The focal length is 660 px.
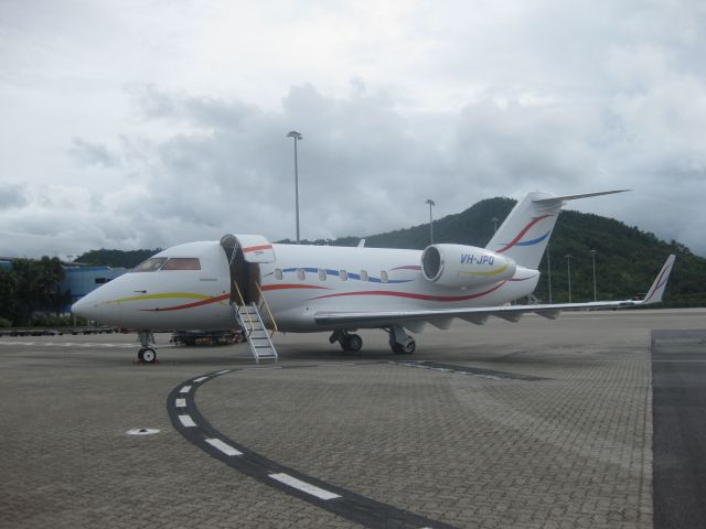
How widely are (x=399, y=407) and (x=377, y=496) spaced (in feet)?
15.3

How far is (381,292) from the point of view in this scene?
2216 centimetres

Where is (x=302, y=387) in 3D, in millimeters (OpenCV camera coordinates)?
(-938, 2300, 12289)

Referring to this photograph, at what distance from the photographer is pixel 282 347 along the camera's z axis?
84.6 ft

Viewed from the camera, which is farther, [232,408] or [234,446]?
[232,408]

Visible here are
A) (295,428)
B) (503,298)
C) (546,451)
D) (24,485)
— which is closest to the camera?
(24,485)

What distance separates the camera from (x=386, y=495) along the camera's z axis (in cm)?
541

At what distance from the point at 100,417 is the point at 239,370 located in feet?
21.0

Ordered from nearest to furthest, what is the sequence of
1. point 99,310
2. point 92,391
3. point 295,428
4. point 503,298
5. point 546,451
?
point 546,451
point 295,428
point 92,391
point 99,310
point 503,298

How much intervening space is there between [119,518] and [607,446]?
512cm

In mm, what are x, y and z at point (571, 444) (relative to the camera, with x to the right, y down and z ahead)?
(2448, 2016, 7348)

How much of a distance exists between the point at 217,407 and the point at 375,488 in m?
4.91

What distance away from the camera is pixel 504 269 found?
23.6 meters

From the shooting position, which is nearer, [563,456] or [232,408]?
[563,456]

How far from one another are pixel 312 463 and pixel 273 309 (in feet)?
45.1

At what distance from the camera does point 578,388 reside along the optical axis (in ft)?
40.1

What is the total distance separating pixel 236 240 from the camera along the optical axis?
19.7 meters

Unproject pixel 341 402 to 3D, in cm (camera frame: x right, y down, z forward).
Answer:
(-18, 220, 1043)

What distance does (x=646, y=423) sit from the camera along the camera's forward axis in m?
8.62

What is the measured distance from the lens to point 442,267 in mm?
22234

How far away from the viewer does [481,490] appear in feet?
18.2

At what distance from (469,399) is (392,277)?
11.8 meters

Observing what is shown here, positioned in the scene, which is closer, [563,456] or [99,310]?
[563,456]
